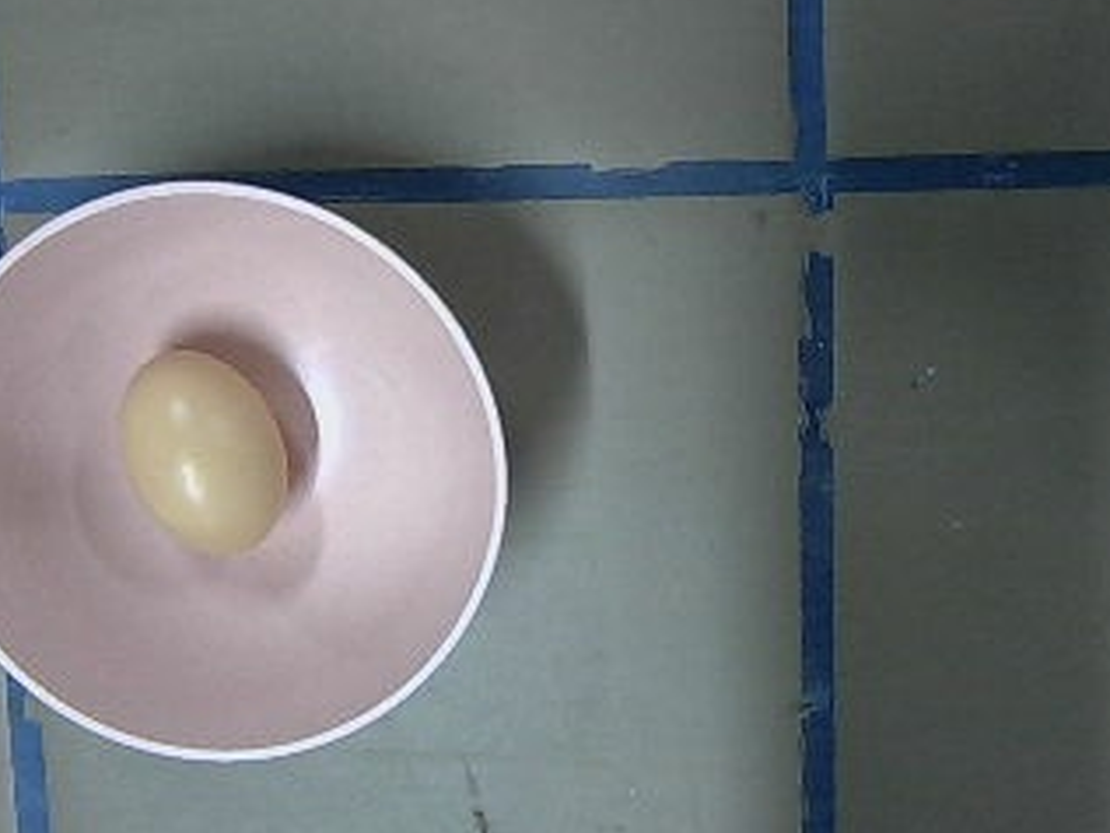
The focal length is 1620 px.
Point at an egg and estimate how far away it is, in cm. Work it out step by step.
Location: (201, 442)
Edge pixels: (132, 378), (275, 522)
Size in pixels = √((275 - 132)² + (522 - 378)²) = 203 px
True size ≈ 5.6 cm
Depth = focal length · true size / size in pixels = 1620 · 5.6 / 203 = 44.7 cm
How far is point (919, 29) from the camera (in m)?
0.45
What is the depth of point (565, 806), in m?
0.49
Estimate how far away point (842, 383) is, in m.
0.47
